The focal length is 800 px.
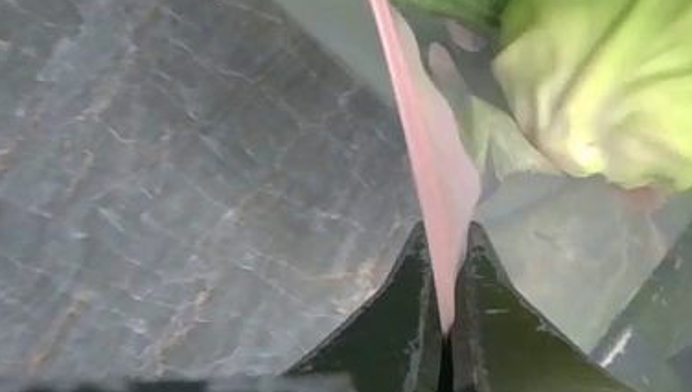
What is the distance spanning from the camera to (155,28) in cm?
33.7

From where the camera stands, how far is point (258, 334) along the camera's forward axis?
1.084 ft

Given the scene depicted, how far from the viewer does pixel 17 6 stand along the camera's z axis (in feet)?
1.075

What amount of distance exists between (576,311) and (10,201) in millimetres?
229

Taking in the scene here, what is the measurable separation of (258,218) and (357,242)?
0.140 ft

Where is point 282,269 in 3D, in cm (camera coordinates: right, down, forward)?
(-2.4, 3.0, 33.6)

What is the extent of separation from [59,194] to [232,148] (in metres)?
0.067

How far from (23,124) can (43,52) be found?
29 mm

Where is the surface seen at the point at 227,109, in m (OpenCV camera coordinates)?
(-0.048, -0.036, 0.339)

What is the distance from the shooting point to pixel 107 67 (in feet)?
1.088

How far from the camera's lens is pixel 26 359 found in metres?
0.313

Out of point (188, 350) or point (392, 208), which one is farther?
point (392, 208)

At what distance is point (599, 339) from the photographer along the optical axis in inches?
13.15

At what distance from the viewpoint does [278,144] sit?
34.2 cm

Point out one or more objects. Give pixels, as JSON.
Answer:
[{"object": "green leafy vegetable", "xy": [659, 43]}, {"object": "pink zipper", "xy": [378, 11]}]

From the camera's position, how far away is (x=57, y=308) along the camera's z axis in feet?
1.041
